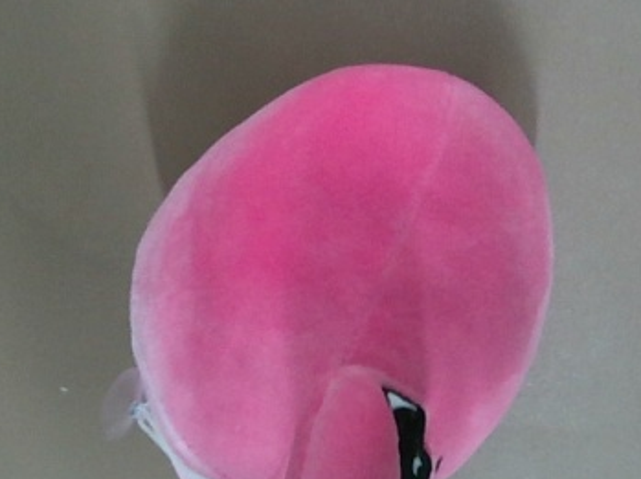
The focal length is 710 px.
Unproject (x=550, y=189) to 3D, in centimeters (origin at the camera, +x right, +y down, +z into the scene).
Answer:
(9.1, -2.0, 27.6)

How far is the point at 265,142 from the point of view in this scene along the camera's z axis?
0.719 ft

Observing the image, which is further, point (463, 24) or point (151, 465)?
point (151, 465)

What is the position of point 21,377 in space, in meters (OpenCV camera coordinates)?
(-0.159, 0.074, 0.391)

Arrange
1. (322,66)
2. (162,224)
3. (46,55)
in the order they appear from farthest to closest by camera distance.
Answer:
1. (46,55)
2. (322,66)
3. (162,224)

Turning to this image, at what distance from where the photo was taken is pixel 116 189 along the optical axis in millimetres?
323

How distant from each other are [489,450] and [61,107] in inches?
9.91

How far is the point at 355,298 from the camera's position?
18.7cm

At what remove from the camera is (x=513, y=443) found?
33.9 cm

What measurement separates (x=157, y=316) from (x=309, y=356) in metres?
0.06

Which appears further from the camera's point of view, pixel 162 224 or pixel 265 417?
pixel 162 224

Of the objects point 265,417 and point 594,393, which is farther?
point 594,393

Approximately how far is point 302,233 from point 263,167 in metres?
0.03

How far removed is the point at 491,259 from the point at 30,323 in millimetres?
261

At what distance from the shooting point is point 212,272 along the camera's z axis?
208mm

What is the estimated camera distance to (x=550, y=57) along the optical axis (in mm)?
254

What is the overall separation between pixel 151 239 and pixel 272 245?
0.184ft

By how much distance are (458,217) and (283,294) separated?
5.4 cm

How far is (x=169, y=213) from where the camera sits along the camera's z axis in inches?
9.25

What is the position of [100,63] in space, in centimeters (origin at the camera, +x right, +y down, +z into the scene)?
(-8.7, -6.9, 29.6)

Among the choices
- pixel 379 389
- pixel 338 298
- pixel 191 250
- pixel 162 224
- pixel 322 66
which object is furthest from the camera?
pixel 322 66

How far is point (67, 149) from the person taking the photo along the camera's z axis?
12.54 inches

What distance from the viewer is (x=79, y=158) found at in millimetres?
319
